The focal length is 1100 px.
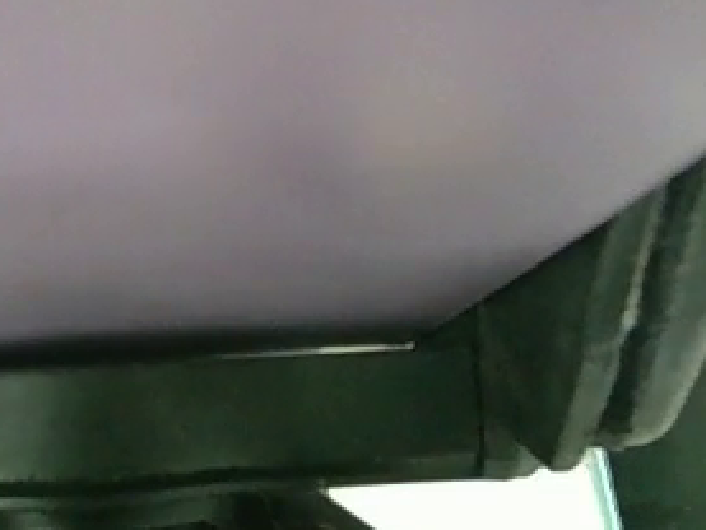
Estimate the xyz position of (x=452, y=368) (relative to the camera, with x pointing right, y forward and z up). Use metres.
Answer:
(0.007, 0.091, -0.008)

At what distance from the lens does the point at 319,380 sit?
0.090 meters

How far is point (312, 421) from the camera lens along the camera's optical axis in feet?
0.293

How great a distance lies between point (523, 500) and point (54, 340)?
24.0cm

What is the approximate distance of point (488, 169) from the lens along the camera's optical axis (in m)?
0.055

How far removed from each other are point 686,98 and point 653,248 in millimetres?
17

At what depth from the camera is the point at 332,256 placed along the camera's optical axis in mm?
66

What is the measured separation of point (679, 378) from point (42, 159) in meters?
0.047

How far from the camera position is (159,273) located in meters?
0.065

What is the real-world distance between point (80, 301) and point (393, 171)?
0.026 meters

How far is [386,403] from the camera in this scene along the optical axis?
90 millimetres

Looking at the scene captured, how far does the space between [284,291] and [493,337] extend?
0.020 metres

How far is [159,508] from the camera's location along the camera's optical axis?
9.7 cm

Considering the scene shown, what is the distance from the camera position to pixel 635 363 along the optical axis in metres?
0.075

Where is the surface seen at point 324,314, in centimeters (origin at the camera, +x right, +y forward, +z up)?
(-0.2, 8.0, -0.4)

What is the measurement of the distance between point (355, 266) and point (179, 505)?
0.034 metres

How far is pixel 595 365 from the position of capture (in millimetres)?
74

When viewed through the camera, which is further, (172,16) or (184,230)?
(184,230)

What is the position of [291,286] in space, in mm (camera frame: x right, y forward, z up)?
(-4, 72, -1)
